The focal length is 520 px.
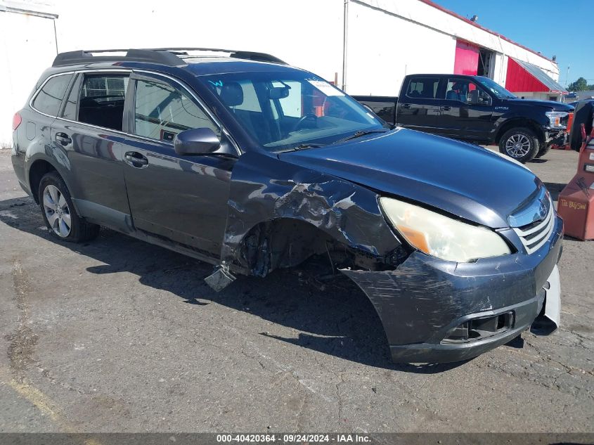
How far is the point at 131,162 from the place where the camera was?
4.10 metres

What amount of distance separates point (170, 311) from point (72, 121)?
2171 mm

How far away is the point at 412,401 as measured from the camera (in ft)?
9.09

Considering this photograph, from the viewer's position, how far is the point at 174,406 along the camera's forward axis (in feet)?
8.98

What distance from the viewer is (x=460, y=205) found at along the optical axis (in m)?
2.78

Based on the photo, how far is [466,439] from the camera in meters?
2.50

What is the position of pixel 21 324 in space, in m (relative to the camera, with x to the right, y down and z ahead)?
(-1.95, 0.72, 3.66)

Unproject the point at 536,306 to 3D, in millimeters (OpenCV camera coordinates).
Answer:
(1343, 469, 2895)

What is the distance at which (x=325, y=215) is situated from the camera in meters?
2.97

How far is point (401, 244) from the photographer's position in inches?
109

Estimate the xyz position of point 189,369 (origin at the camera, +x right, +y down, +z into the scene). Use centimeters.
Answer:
(-64, 88, 308)

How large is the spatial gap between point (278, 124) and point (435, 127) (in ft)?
29.2

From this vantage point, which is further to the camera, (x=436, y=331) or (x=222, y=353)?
(x=222, y=353)

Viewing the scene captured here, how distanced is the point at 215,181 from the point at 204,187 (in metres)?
0.12

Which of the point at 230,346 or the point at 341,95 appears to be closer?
the point at 230,346

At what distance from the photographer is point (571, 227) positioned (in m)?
5.50

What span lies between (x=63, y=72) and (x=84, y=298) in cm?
236

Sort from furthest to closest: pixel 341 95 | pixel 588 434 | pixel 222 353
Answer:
1. pixel 341 95
2. pixel 222 353
3. pixel 588 434

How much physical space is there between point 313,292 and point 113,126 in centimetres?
218

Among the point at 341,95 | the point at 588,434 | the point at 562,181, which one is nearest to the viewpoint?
the point at 588,434

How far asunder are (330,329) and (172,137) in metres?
1.84

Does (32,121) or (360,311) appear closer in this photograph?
(360,311)

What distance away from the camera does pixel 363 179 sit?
2.96 meters
